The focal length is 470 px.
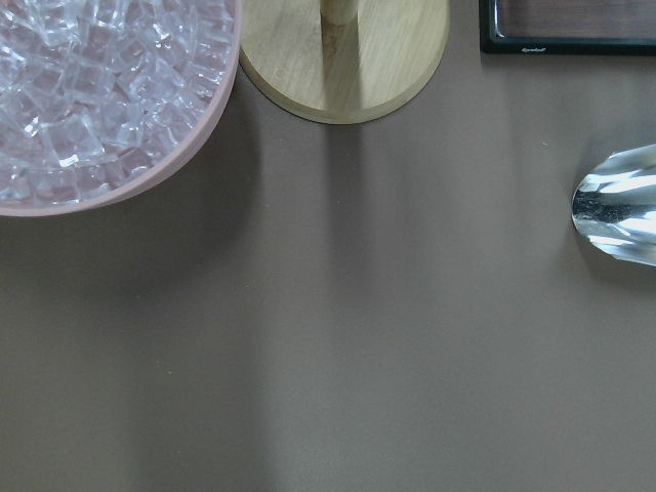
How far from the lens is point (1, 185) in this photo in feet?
0.791

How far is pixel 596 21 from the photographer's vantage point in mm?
332

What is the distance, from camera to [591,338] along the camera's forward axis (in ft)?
1.076

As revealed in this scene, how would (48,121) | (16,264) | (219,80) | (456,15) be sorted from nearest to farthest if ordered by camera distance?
(219,80) < (48,121) < (16,264) < (456,15)

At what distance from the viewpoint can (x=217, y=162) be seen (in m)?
0.322

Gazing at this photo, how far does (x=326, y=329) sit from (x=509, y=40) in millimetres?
234

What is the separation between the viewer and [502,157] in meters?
0.331

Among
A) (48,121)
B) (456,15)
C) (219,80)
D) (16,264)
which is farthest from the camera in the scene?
(456,15)

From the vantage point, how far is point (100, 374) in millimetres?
312

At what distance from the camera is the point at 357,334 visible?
0.321 m

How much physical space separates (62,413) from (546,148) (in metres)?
0.374

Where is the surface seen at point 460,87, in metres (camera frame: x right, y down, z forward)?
(0.092, -0.110, 0.332)

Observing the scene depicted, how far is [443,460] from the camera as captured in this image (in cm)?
32.0

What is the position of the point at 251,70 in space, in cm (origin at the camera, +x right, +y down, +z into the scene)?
(-5.2, -11.7, 31.9)

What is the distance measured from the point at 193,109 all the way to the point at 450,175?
177 millimetres

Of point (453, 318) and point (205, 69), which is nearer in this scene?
point (205, 69)

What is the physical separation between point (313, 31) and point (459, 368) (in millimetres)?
249

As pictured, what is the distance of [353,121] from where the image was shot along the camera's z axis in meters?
0.324

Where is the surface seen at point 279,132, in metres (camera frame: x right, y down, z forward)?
(-0.034, -0.077, 0.325)

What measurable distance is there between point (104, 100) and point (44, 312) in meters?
0.145

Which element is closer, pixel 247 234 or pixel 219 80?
pixel 219 80

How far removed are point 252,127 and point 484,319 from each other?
20.6 centimetres
